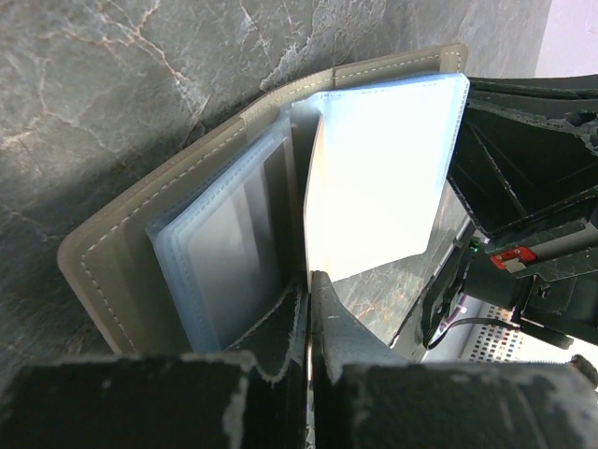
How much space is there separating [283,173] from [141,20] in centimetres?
6.2

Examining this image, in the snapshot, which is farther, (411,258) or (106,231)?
(411,258)

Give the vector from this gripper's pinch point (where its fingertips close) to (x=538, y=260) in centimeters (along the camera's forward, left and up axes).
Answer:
(1.4, -9.6, 0.4)

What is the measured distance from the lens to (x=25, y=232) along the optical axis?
0.266ft

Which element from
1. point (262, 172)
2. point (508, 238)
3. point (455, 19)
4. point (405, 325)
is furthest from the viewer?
point (405, 325)

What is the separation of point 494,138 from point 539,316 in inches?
11.19

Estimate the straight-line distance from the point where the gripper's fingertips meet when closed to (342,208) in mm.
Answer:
35

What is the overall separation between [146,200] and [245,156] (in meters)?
0.032

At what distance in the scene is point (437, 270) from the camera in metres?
0.395

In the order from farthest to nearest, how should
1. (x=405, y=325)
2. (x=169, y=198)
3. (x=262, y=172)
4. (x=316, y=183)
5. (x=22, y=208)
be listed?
(x=405, y=325), (x=316, y=183), (x=262, y=172), (x=169, y=198), (x=22, y=208)

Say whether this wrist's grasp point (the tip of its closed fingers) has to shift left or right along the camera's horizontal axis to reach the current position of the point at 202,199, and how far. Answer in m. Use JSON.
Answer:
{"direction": "left", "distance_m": 0.028}

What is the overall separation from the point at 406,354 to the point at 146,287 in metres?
0.329

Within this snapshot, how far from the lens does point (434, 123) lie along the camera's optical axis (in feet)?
0.500

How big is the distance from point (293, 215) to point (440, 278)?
11.64 inches

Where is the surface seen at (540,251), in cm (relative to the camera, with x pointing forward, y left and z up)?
(16.0, -9.8, -1.1)

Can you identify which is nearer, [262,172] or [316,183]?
[262,172]

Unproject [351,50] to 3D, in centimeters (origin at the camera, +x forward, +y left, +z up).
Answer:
(15.5, -2.0, 6.7)

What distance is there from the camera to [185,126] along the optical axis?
0.104 meters

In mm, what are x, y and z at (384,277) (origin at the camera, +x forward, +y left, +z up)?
(267, -57, -35)

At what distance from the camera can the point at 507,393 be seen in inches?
1.21

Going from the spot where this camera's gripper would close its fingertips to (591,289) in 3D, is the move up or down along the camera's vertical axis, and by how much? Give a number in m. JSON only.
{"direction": "down", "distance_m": 0.040}

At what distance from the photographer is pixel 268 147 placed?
0.124 meters

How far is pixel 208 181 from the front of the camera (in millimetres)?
110

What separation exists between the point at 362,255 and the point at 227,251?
8.9cm

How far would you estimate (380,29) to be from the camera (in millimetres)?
168

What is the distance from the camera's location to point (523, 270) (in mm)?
172

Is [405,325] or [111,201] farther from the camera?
[405,325]
